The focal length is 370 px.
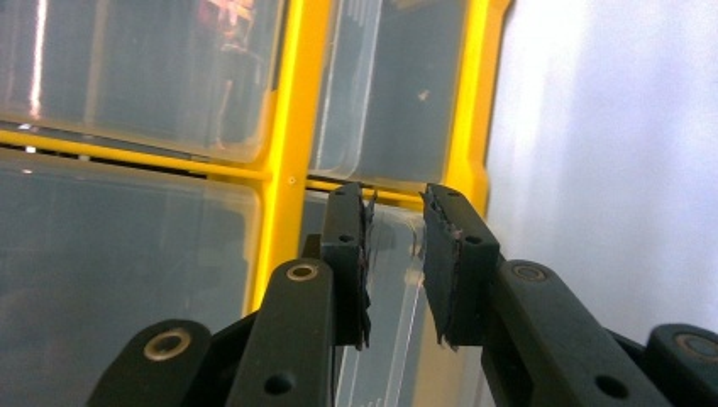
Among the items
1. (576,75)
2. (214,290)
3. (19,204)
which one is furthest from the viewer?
(576,75)

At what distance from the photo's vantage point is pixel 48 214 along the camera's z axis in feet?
0.281

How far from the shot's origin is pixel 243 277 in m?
0.119

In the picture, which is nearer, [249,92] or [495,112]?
[249,92]

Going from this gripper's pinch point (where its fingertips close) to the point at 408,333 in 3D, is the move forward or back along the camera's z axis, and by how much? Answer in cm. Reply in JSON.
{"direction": "forward", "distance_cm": 5.6}

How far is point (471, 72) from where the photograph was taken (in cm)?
17.7

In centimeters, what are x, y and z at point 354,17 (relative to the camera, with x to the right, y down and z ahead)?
(-0.1, -6.4, 12.5)

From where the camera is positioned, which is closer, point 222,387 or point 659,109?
point 222,387

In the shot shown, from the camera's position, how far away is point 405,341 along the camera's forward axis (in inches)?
6.66

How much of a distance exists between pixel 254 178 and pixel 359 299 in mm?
57

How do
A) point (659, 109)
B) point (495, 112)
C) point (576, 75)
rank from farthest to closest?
point (495, 112) > point (576, 75) > point (659, 109)

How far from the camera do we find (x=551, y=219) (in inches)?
6.50

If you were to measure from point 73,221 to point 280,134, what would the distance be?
0.194 feet

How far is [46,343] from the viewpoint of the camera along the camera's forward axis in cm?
8.8

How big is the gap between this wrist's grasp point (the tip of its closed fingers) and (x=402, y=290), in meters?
0.059

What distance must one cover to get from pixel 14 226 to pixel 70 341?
0.031 metres

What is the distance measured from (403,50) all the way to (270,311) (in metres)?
0.128

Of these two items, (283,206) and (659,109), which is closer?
(283,206)

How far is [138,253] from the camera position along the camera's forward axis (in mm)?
99

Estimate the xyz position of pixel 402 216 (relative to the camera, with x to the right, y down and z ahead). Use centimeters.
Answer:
(1.7, 0.5, 14.9)

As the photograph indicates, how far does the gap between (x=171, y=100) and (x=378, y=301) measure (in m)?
0.106

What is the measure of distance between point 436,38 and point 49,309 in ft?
0.558

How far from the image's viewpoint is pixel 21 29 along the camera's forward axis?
8.0cm

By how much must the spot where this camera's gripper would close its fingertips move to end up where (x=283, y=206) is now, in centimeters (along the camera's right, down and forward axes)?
(-3.4, -0.7, 0.5)

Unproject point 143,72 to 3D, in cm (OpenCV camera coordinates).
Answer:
(-5.7, -3.5, 9.6)

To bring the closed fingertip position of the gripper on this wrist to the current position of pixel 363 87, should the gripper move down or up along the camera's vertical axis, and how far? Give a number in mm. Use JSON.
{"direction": "up", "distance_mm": 48}

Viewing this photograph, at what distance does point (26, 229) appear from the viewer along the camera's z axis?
0.083m
